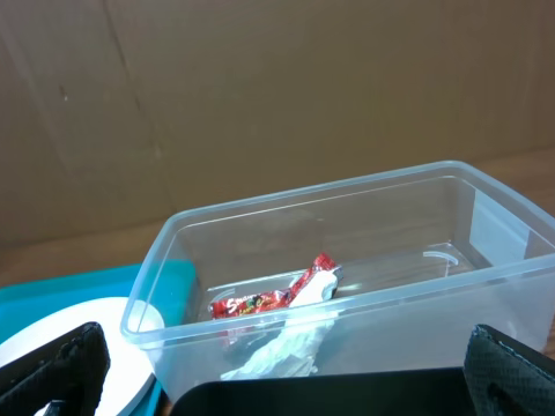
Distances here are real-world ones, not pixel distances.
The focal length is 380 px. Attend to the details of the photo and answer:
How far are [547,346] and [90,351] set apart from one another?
0.324 m

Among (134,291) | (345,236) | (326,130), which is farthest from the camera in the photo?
(326,130)

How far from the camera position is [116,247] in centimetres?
58.1

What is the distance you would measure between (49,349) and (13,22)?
0.592m

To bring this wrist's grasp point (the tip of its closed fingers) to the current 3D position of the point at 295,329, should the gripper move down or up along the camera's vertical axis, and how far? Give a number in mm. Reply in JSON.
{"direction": "down", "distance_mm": 45}

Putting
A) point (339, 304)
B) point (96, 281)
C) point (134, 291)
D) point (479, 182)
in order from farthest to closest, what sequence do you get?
point (96, 281) → point (479, 182) → point (134, 291) → point (339, 304)

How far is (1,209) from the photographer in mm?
623

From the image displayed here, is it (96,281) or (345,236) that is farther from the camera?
(96,281)

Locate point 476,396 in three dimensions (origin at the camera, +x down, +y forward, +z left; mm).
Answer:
(46, 89, -48)

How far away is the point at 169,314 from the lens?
0.324 meters

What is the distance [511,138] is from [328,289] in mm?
470

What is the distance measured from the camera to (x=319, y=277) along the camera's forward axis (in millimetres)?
342

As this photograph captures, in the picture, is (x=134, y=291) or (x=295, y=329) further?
(x=134, y=291)

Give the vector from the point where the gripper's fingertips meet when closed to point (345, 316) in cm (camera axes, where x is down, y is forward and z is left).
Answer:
(3.4, 14.2, -4.1)

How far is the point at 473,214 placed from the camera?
0.363m

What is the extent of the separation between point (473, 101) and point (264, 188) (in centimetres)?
35.7

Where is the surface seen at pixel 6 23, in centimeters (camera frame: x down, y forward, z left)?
(-24.6, 50.2, 36.2)

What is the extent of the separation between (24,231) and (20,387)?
0.693 meters

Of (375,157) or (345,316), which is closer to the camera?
(345,316)

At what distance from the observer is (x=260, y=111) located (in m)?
0.569

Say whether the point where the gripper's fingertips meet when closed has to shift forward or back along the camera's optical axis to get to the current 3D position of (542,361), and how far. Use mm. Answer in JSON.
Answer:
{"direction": "back", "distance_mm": 24}

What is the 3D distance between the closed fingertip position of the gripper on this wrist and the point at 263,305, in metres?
0.267

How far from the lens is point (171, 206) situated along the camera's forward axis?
0.632 metres

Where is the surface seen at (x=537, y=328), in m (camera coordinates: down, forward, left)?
(0.087, 0.264, -0.187)

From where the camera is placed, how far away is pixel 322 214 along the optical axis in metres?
0.404

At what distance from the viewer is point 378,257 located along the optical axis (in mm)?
424

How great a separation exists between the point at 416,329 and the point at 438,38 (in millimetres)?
455
